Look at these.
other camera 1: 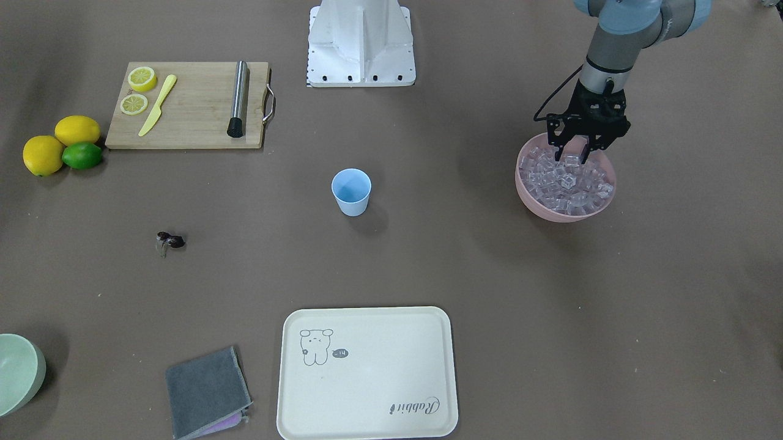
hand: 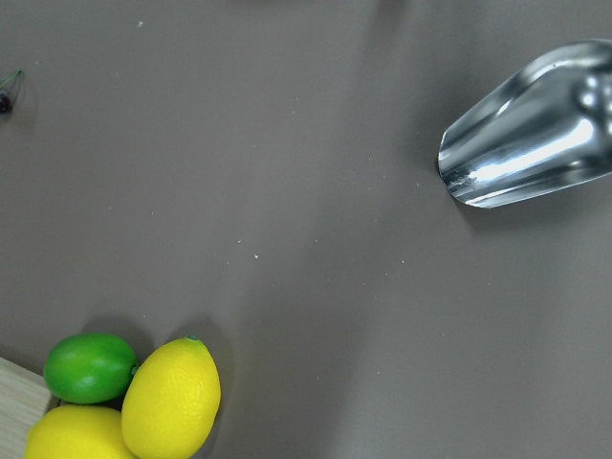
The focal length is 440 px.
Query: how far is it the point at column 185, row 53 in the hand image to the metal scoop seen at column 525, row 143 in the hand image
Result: roughly 29.9 cm
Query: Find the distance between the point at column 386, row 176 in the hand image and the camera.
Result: roughly 35.8 cm
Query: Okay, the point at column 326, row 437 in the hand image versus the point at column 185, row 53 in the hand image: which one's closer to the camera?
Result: the point at column 326, row 437 in the hand image
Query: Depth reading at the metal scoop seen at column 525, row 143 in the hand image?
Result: roughly 32.8 cm
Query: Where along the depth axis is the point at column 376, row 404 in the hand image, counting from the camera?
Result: roughly 33.6 cm
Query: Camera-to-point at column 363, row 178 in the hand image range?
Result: roughly 36.0 cm
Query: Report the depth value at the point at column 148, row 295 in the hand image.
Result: roughly 37.5 cm
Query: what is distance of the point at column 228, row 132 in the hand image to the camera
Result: roughly 38.4 cm
